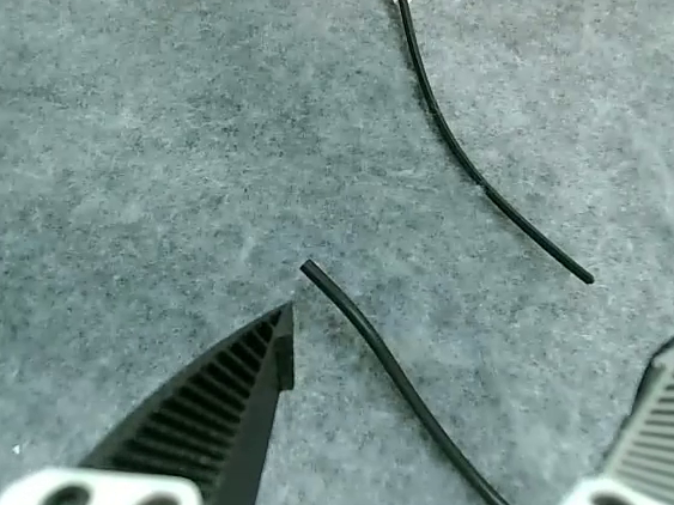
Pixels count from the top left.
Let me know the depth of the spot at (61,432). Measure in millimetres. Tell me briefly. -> From where the picture was taken, the spot at (61,432) is about 165 mm away.
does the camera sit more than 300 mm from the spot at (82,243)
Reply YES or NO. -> NO
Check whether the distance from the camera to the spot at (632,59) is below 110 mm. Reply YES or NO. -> NO
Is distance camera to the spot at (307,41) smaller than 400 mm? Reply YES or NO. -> YES
